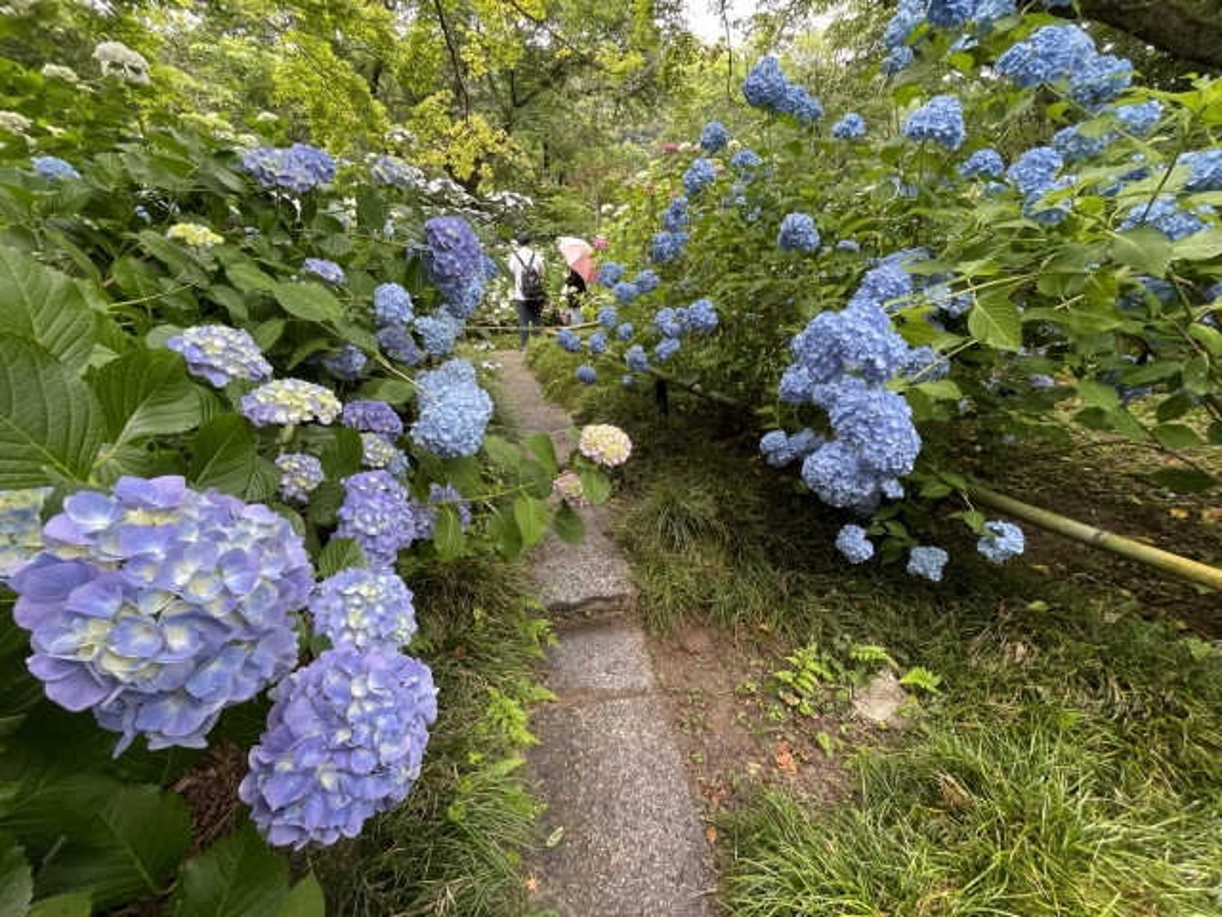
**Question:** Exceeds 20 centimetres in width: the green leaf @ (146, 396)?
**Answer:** no

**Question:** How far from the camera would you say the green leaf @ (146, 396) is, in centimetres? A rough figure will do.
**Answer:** 60 centimetres

